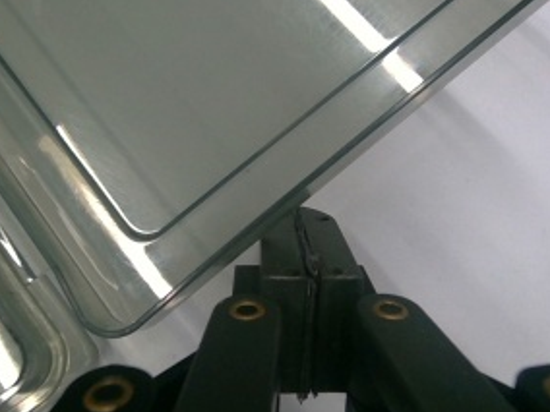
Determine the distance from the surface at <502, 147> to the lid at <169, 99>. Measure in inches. 4.0 in.
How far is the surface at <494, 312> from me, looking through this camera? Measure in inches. 4.5 in.
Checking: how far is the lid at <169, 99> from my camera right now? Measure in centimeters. 12.4 cm.
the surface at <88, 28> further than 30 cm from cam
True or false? False.
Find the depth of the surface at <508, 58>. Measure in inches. 5.6 in.
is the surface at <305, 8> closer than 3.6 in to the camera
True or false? False.
